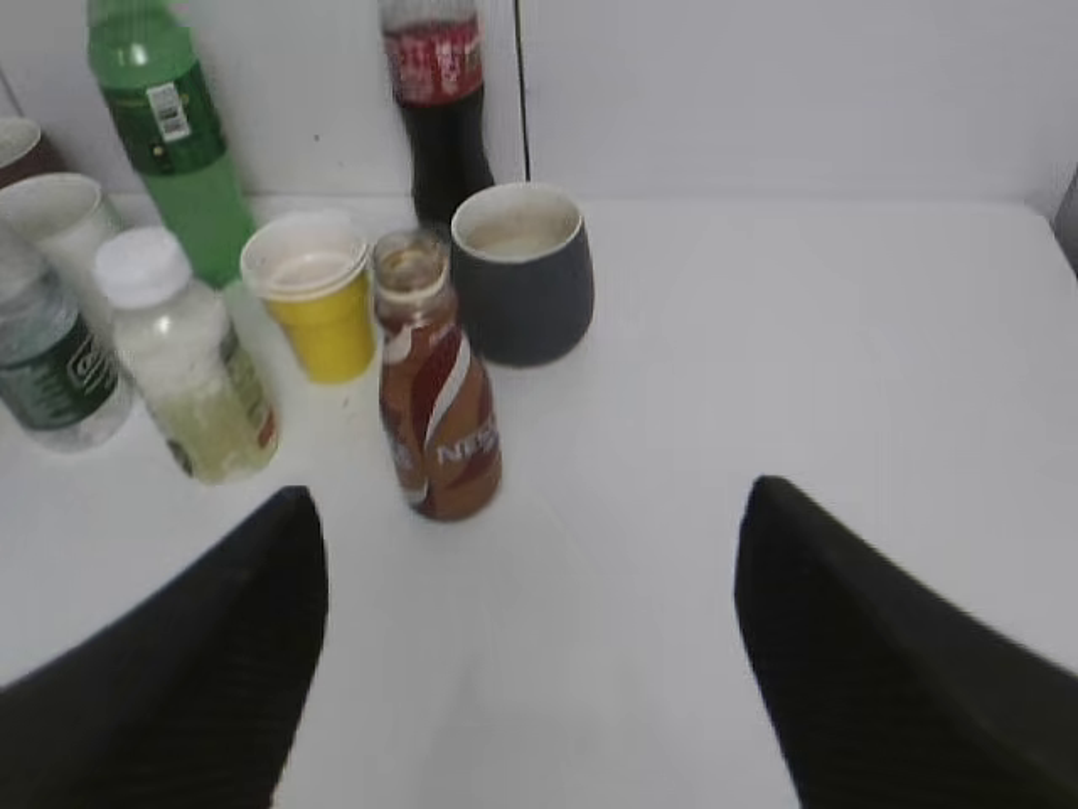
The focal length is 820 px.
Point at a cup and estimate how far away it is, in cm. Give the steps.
Pixel: (548, 310)
Edges: (509, 184), (535, 364)
Size in pixels = sqrt((535 - 509)**2 + (364 - 184)**2) = 182 px
True size ~ 11.0 cm
Distance from the camera = focal length * true size / size in pixels = 820 * 11.0 / 182 = 49.6 cm
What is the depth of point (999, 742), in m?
0.060
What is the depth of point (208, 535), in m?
0.435
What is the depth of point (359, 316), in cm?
48.9
